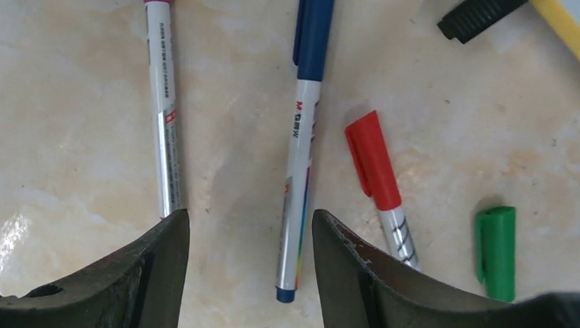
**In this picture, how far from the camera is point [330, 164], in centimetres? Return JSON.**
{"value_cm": 17.0}

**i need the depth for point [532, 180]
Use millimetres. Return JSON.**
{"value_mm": 169}

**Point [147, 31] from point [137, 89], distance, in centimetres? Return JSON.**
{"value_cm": 2.6}

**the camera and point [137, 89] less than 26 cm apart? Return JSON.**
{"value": true}

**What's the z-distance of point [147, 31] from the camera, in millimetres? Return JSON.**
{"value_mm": 162}

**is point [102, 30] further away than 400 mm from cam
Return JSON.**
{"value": false}

